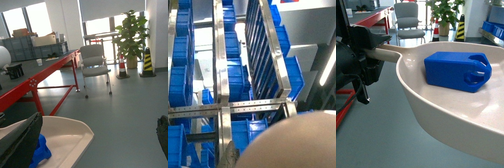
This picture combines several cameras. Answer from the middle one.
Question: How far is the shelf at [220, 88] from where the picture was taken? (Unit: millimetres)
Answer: 1907

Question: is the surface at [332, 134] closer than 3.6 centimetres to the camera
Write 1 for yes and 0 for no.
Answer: 0

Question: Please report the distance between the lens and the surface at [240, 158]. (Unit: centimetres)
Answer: 7.9

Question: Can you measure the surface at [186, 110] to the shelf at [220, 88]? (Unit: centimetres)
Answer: 39.1

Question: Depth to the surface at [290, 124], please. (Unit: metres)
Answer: 0.077

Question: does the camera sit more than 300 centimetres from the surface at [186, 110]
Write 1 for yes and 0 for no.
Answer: 0

